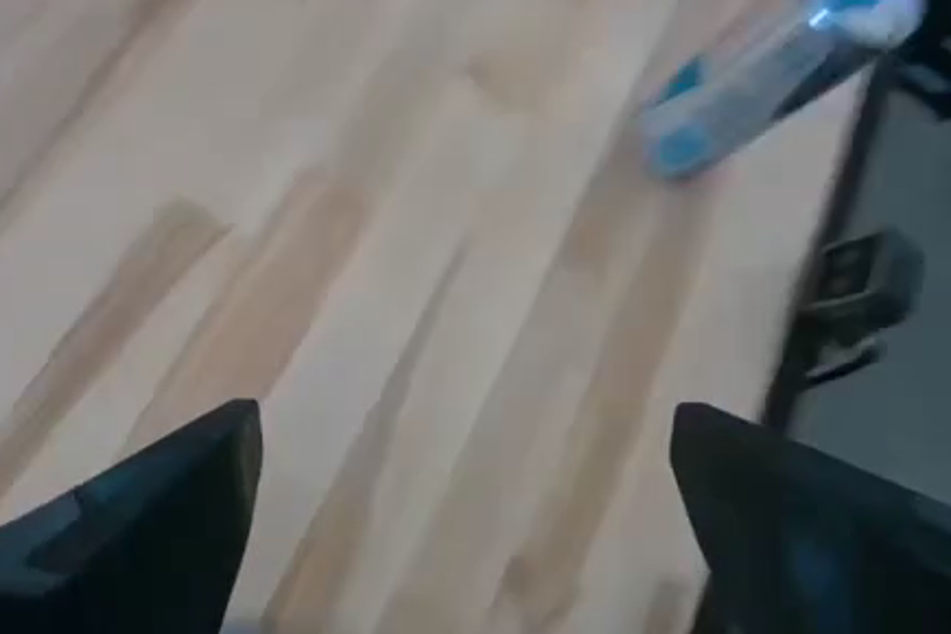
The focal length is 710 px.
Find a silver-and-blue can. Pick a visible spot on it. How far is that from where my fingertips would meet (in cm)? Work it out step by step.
Where the fingertips would meet: at (469, 433), depth ≈ 11.0 cm
Silver-and-blue can: at (838, 18), depth ≈ 28.1 cm
Forward = object depth - fingertip depth = 28.1 - 11.0 = 17.1 cm
Right of the fingertips ≈ 16.4 cm
Down from the fingertips ≈ -13.6 cm
Straight-line distance = sqrt(forward^2 + right^2 + down^2) = sqrt(17.1^2 + 16.4^2 + (-13.6)^2) = 27.3 cm
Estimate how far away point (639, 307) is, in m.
0.379
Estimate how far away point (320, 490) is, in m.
0.316
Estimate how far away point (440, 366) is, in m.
0.343
